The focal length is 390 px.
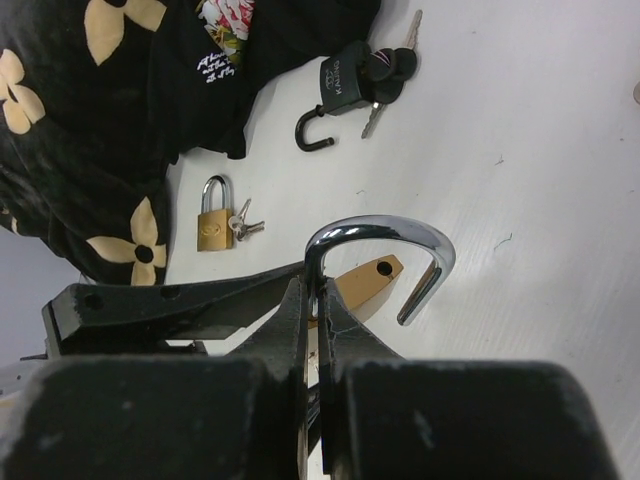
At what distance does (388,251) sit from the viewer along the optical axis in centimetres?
34.3

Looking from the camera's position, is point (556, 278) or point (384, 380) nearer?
point (384, 380)

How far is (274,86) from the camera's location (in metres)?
0.46

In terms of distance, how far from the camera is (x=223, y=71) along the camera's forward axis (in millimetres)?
424

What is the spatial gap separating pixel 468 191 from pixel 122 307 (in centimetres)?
24.8

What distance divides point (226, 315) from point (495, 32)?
0.929ft

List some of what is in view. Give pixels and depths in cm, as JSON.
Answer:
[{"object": "dark flowered cloth", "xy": [120, 90], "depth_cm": 51.5}]

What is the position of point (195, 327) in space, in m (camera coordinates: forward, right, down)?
(0.186, -0.060, 0.041)

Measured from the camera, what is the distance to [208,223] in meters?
0.50

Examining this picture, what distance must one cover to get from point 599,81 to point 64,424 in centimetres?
31.6

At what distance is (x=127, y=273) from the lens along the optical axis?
0.58 metres

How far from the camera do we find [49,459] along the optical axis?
30mm

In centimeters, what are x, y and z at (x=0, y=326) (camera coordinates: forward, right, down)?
(77.5, -64.1, 17.1)

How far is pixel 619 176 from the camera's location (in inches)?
9.33

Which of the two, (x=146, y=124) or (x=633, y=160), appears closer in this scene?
(x=633, y=160)

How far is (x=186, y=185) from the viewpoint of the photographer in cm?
57.5

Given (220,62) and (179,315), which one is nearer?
(179,315)

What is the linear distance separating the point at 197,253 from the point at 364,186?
28.7cm
